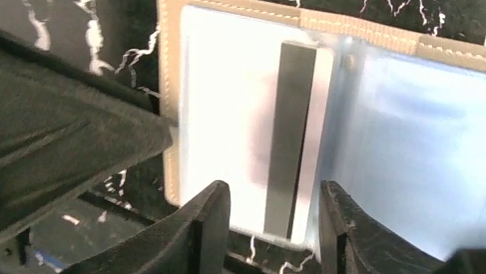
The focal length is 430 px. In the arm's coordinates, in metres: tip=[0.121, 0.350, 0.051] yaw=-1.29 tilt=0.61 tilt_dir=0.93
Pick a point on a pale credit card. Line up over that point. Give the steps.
Pale credit card: pixel (254, 120)
Spot straight below the gripper: (298, 161)
Gap right in the picture ≈ -0.017 m
Gap up in the picture ≈ 0.015 m
Picture right, in the arm's axes = (cos(yaw), sin(yaw)) = (cos(-1.29), sin(-1.29)) = (0.277, -0.961)
Picture up, in the arm's axes = (-sin(yaw), cos(yaw)) = (0.961, 0.277)
Move = gap right · picture right + gap up · picture up = -0.017 · (0.277, -0.961) + 0.015 · (0.961, 0.277) = (0.010, 0.020) m
New position = tip + move = (0.121, 0.350) + (0.010, 0.020) = (0.131, 0.370) m
Distance to move = √(0.010² + 0.020²) = 0.022 m
Lined up already (within 0.02 m)? 0.022 ≥ 0.02, so no
